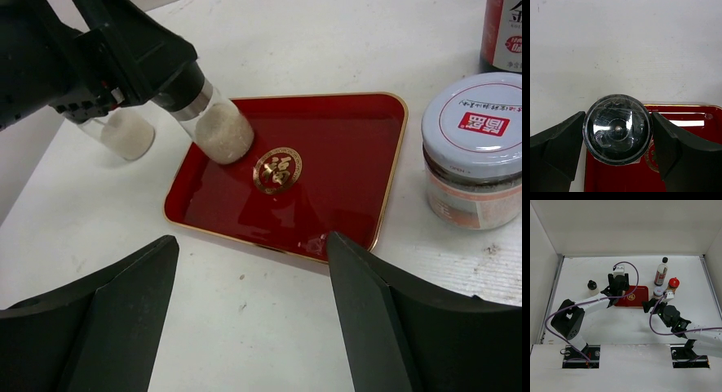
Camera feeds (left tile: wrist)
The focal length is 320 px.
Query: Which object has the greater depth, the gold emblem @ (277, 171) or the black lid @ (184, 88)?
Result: gold emblem
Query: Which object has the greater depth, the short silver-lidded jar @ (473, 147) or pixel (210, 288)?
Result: pixel (210, 288)
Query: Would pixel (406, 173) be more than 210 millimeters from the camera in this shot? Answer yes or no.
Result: yes
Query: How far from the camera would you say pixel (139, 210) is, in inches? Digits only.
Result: 16
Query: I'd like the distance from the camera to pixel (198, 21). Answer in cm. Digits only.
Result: 56
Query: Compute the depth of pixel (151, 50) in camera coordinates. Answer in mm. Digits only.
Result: 225
